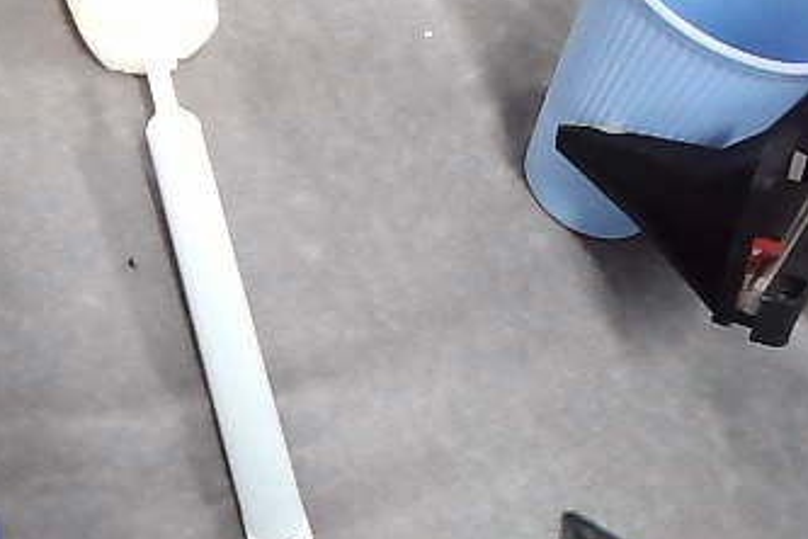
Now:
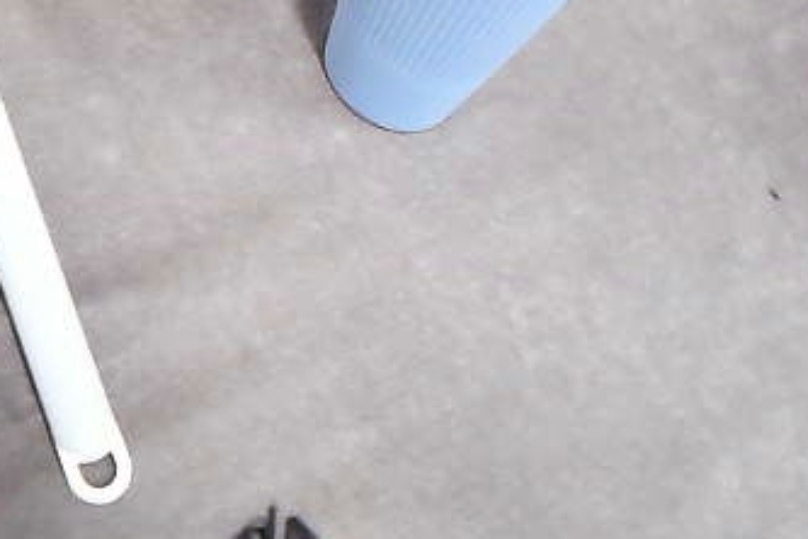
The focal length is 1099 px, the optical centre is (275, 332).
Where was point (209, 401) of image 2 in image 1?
[395, 499]
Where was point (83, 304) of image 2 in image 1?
[280, 394]
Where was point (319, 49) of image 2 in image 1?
[520, 156]
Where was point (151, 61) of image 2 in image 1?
[357, 163]
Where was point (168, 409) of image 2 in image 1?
[355, 503]
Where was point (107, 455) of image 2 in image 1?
out of view
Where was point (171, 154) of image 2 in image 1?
[370, 253]
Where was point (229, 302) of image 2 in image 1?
[420, 401]
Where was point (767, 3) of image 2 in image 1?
out of view
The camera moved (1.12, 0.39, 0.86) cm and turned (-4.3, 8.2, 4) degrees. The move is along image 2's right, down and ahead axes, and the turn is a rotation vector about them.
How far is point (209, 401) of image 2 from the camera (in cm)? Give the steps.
In image 1: (395, 499)
Lens distortion: small
Without the rotation = (395, 499) rotated by (4.3, -8.2, -4) degrees = (245, 411)
Parallax in x = 245 - 209 = 36 px
Pixels from centre = 245 - 275 = -30 px
Depth = (focal length * move right - pixels from centre * move ahead) / parallax = (1099 * 1.12 - (-30) * 0.86) / 36 = (1230.88 - (-25.8)) / 36 = 1256.68 / 36 = 34.9 cm
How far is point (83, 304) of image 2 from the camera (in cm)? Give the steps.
In image 1: (280, 394)
Lens distortion: small
Without the rotation = (280, 394) rotated by (4.3, -8.2, -4) degrees = (123, 317)
Parallax in x = 123 - 83 = 40 px
Pixels from centre = 123 - 275 = -152 px
Depth = (focal length * move right - pixels from centre * move ahead) / parallax = (1099 * 1.12 - (-152) * 0.86) / 40 = (1230.88 - (-130.72)) / 40 = 1361.6 / 40 = 34.0 cm
